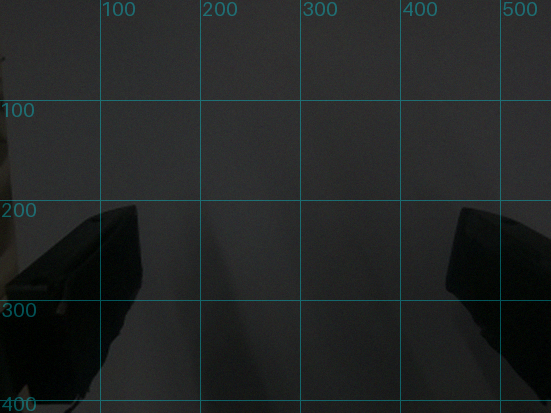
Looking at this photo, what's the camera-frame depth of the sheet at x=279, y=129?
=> Approximately 0.150 metres.
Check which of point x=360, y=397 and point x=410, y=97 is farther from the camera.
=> That's point x=410, y=97.
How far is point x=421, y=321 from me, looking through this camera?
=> The depth is 0.121 metres.
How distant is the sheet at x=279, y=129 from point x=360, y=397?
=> ~0.098 metres
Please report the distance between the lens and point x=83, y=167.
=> It's about 0.146 metres away.
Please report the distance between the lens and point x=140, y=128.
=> Depth: 0.152 metres.
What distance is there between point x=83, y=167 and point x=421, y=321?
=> It comes to 0.136 metres.
